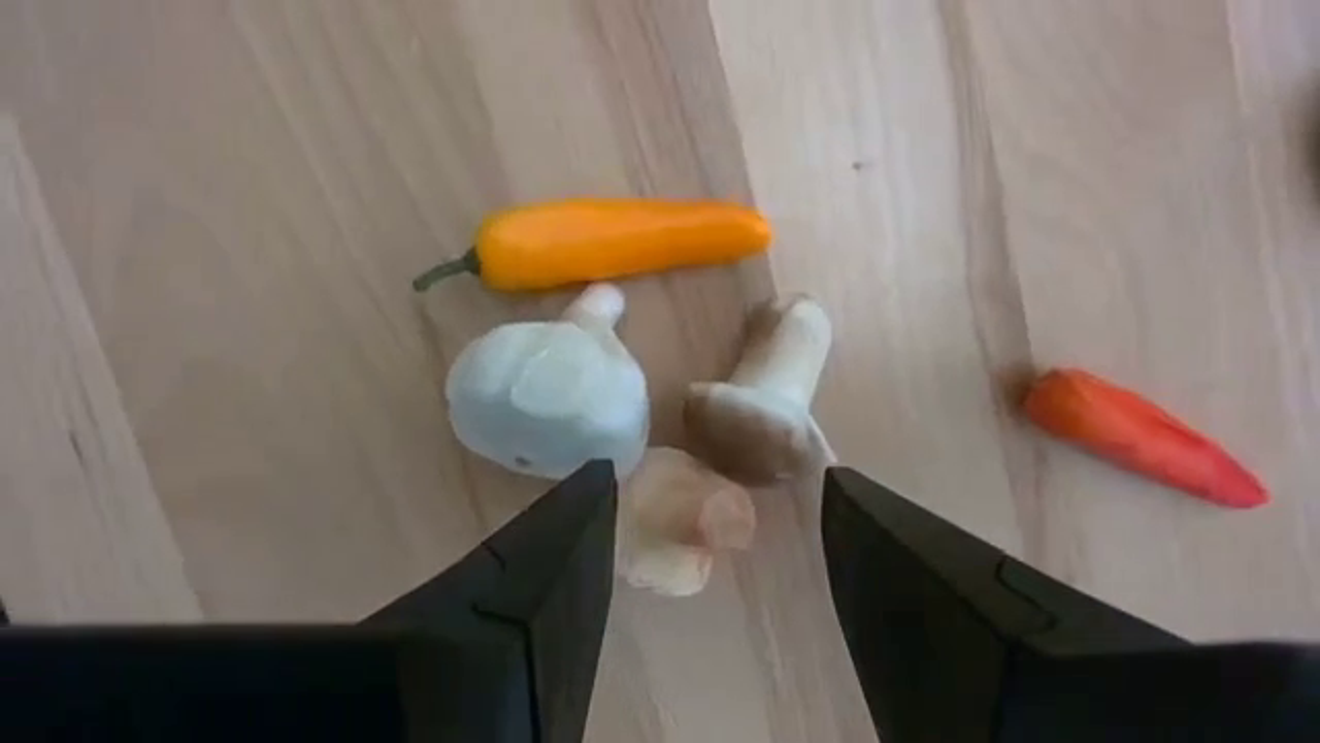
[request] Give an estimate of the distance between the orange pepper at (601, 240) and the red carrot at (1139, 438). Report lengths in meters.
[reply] About 0.108 m apart.
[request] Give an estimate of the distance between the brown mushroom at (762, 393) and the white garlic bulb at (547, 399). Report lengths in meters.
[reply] About 0.037 m apart.
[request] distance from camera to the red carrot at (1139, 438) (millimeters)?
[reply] It's 125 mm away.
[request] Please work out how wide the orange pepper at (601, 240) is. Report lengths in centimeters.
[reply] I'd put it at 1.5 cm.
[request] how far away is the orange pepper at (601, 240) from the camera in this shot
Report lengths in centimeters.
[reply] 12.4 cm, roughly.
